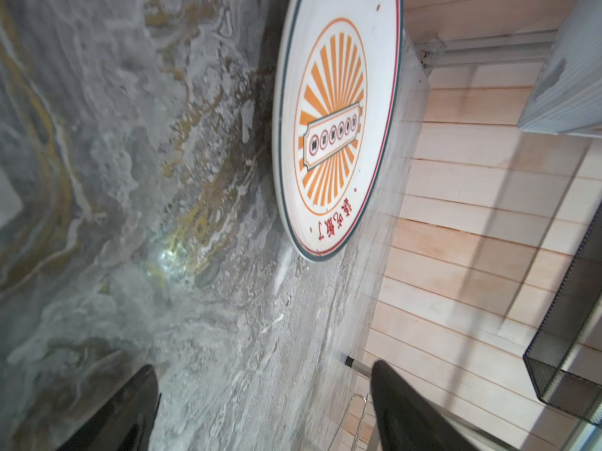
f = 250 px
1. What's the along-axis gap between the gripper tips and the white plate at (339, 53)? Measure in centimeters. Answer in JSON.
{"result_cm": 12.0}
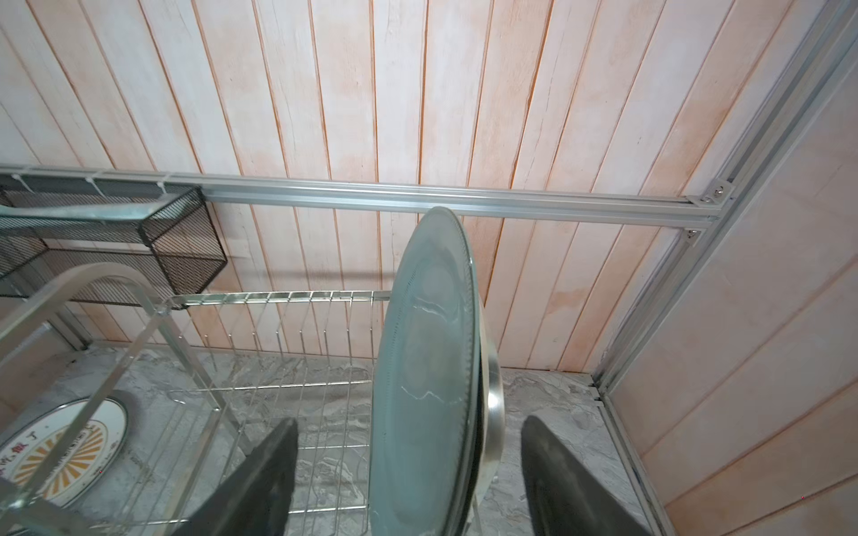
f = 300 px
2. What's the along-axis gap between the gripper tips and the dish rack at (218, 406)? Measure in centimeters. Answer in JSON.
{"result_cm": 23.1}
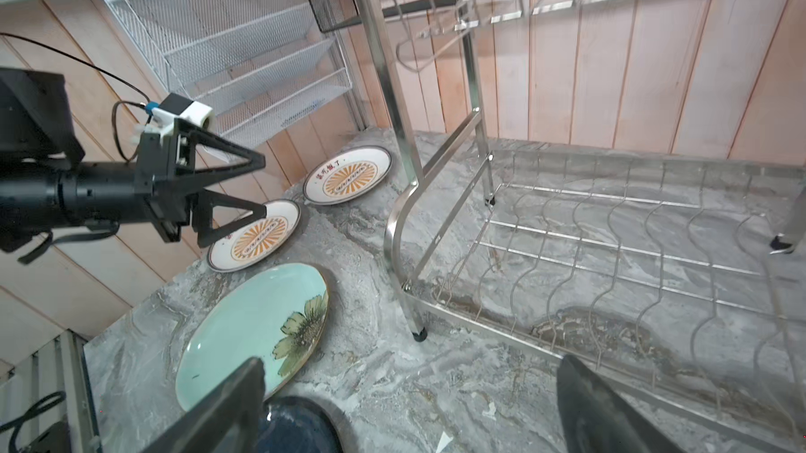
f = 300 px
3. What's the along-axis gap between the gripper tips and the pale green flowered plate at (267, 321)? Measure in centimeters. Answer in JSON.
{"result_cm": 23.7}
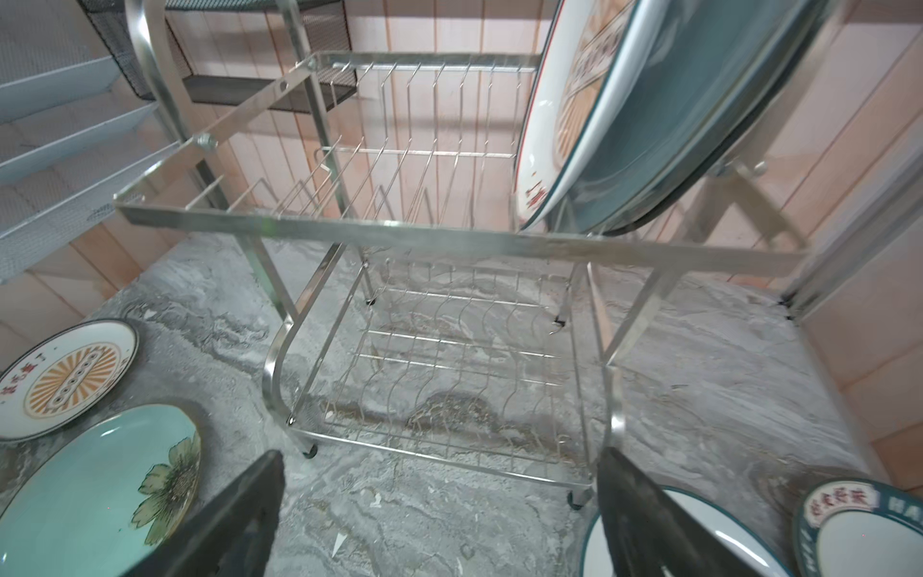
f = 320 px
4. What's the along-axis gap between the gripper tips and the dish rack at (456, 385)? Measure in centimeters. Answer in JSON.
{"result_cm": 27.2}
